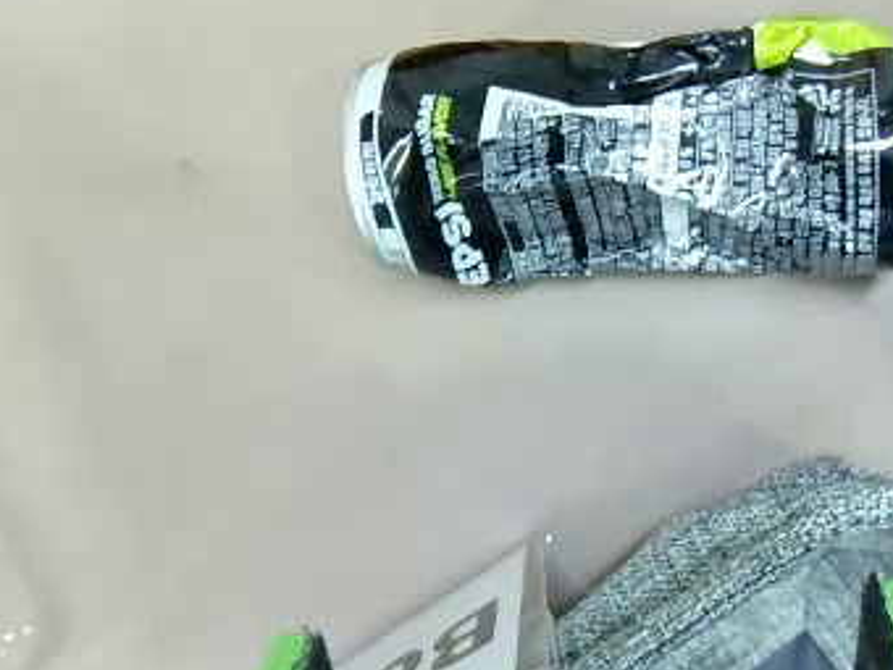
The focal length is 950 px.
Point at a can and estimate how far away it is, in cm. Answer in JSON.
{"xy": [752, 151], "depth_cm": 19.4}
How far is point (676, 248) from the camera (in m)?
0.220
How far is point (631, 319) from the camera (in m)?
0.242
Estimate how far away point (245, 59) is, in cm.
28.2
